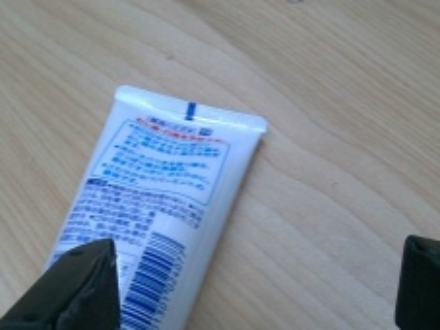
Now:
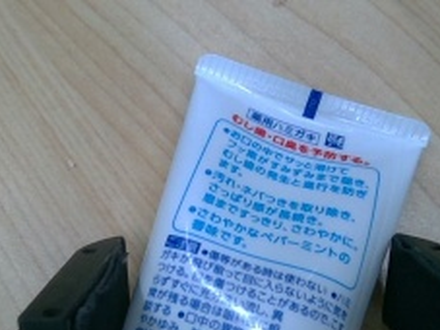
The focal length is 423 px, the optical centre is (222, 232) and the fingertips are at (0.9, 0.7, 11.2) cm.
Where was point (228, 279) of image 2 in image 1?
[123, 198]
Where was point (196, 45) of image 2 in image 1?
[115, 84]
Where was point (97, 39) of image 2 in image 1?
[50, 85]
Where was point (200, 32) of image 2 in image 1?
[118, 76]
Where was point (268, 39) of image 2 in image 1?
[162, 78]
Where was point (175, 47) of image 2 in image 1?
[101, 86]
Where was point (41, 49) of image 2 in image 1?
[12, 92]
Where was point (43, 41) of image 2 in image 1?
[14, 87]
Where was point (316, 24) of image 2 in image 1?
[194, 68]
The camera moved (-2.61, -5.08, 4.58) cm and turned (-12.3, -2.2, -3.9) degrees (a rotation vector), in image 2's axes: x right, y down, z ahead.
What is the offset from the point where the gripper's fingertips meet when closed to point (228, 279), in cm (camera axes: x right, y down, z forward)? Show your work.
Match in image 1: (123, 198)
Lens distortion: small
Without the rotation = (123, 198) rotated by (12.3, 2.2, 3.9) degrees = (142, 98)
Disparity in y = 98 - 279 = -181 px
Pixels from centre = 98 - 232 = -134 px
Depth = (focal length × move down - pixels from centre × move ahead) / disparity = (423 × (-5.08) - (-134) × 4.58) / (-181) = (-2148.84 - (-613.72)) / (-181) = -1535.12 / (-181) = 8.5 cm
Right of the camera = (x - centre x) × depth / focal length = (228 - 222) × 8.5 / 423 = 0.1 cm
Down from the camera = (y - centre y) × depth / focal length = (279 - 232) × 8.5 / 423 = 0.9 cm
From the fingertips = (right, down, depth) - fingertips = (0.1, 0.9, 8.5) - (0.9, 0.7, 11.2) = (-0.8, 0.2, -2.7) cm
If I closed now, would that point be between the fingertips? maybe
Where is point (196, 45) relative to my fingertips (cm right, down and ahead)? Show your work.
Match in image 1: (115, 84)
Lens distortion: small
Without the rotation = (115, 84) rotated by (12.3, 2.2, 3.9) degrees = (136, -33)
Disparity in y = -33 - 45 = -78 px
Pixels from centre = -33 - 232 = -265 px
Depth = (focal length × move down - pixels from centre × move ahead) / disparity = (423 × (-5.08) - (-265) × 4.58) / (-78) = (-2148.84 - (-1213.7)) / (-78) = -935.14 / (-78) = 12.0 cm
Right of the camera = (x - centre x) × depth / focal length = (196 - 222) × 12.0 / 423 = -0.7 cm
Down from the camera = (y - centre y) × depth / focal length = (45 - 232) × 12.0 / 423 = -5.3 cm
From the fingertips = (right, down, depth) - fingertips = (-0.7, -5.3, 12.0) - (0.9, 0.7, 11.2) = (-1.6, -6.0, 0.8) cm
If I closed now, would that point be between the fingertips? no
